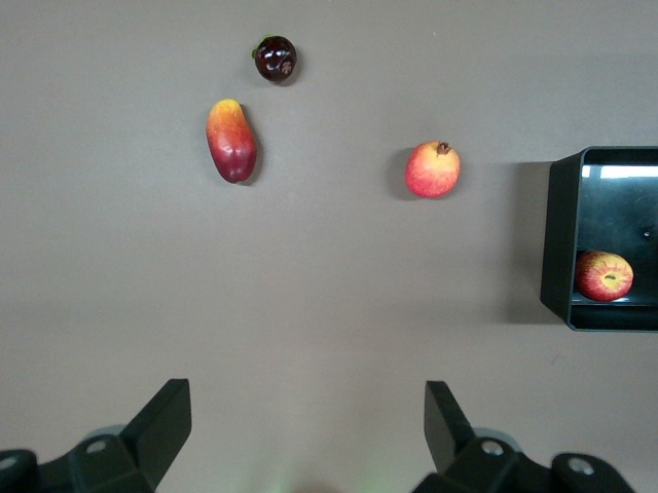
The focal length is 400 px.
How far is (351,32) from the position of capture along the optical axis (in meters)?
0.592

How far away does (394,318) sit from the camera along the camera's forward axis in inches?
25.53

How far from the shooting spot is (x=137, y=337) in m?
0.683

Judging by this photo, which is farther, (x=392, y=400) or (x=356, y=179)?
(x=392, y=400)

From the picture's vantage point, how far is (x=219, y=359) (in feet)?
2.228

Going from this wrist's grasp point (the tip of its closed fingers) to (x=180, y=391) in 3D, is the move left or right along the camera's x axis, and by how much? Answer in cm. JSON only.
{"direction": "left", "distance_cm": 4.4}

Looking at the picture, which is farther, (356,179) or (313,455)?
(313,455)

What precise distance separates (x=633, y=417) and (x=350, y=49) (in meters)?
0.740

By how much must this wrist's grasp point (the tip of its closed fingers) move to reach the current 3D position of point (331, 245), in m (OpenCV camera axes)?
(0.009, -0.070, 0.475)

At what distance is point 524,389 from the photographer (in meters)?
0.650

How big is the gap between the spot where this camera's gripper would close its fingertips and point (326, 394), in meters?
0.542

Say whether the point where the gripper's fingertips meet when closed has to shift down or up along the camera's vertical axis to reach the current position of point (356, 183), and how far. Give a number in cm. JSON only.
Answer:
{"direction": "up", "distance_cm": 16.8}

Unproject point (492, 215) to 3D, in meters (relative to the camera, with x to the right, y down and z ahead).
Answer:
(0.249, -0.056, 0.617)

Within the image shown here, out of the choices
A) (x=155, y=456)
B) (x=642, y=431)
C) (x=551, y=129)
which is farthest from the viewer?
(x=642, y=431)

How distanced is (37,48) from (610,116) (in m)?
0.887

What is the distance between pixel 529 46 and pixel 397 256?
365mm

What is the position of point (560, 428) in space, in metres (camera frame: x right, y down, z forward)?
(0.379, 0.295, 0.654)

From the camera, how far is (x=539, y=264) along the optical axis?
62.3 centimetres

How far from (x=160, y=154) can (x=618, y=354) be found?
2.630 feet

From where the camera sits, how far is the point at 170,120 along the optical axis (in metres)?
0.628

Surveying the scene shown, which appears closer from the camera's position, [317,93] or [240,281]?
[317,93]

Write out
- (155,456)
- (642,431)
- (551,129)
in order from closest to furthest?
(155,456) < (551,129) < (642,431)

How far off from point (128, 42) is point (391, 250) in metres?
0.524

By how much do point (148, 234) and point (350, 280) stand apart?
341 millimetres

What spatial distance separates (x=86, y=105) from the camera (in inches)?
24.88

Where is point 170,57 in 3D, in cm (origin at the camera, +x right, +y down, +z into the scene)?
(-25.2, -30.2, 61.4)

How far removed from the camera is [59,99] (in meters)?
0.633
